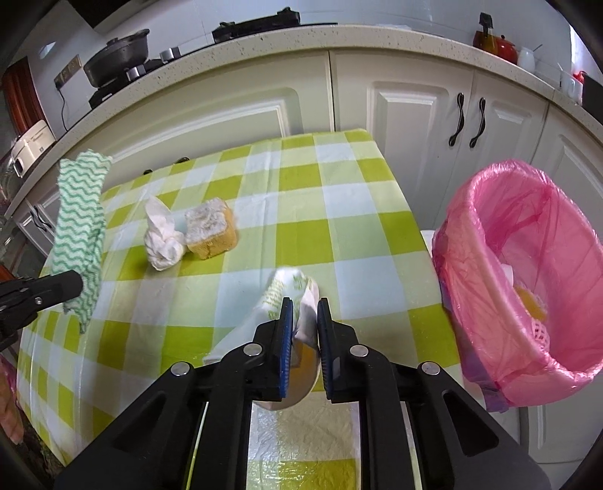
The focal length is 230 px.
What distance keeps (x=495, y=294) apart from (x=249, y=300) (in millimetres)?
193

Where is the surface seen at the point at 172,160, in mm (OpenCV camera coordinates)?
(-277, -189, 413)

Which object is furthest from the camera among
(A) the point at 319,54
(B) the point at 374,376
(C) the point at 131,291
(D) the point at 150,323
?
(A) the point at 319,54

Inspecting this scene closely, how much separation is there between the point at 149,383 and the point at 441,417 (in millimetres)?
228

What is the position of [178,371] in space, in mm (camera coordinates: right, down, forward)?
(-42, 42, 63)

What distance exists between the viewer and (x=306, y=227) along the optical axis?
24.5 centimetres

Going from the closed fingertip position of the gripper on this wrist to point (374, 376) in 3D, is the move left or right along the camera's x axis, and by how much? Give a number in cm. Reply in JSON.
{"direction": "right", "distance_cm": 2.2}

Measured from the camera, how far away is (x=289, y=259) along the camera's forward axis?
8.79 inches

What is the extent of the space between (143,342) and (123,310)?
0.059 metres

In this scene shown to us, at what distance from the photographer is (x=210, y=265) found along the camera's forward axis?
231 millimetres

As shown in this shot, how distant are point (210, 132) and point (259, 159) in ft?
0.448

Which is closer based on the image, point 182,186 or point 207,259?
point 207,259

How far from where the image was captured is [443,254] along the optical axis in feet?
0.642

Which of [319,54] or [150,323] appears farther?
[319,54]

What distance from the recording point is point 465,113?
0.332 metres

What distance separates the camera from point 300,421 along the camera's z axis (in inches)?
5.29

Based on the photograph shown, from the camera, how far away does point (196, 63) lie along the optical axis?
0.804 ft

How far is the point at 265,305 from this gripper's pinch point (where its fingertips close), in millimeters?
27

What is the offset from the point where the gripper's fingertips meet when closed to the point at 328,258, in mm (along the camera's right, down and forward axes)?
(23, -28, 89)

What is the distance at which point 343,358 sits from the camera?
78 mm

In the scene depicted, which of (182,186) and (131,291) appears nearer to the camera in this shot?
(131,291)

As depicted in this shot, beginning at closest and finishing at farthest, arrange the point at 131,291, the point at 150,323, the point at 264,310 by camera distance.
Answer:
1. the point at 264,310
2. the point at 150,323
3. the point at 131,291

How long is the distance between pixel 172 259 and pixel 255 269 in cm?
8.9

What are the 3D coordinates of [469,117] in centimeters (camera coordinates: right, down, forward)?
(35.3, -27.9, 33.7)

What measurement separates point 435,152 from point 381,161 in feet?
0.742

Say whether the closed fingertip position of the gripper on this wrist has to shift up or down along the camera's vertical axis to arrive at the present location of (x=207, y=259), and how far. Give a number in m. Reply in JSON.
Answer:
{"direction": "up", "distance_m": 0.026}

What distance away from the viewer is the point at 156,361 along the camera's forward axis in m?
0.170
